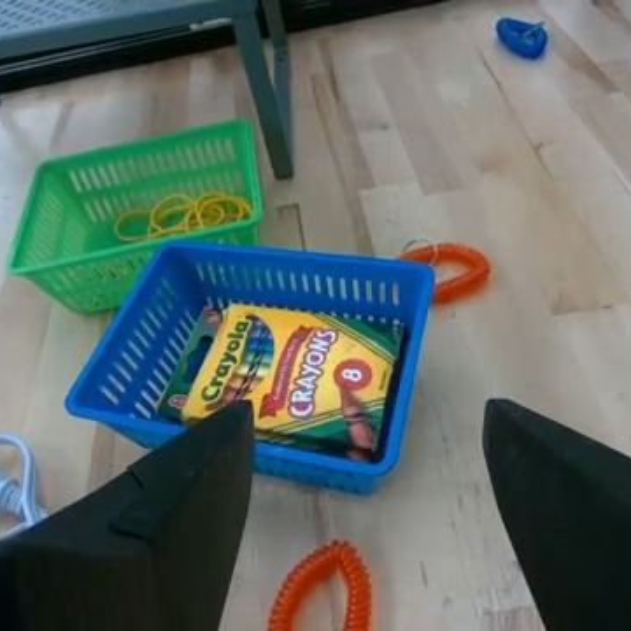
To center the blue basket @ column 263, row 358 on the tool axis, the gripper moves 39mm left and 59mm down.
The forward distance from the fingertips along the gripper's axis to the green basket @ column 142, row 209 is 322mm.
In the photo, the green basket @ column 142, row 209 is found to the left of the gripper.
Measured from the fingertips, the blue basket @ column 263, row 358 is 179mm away.
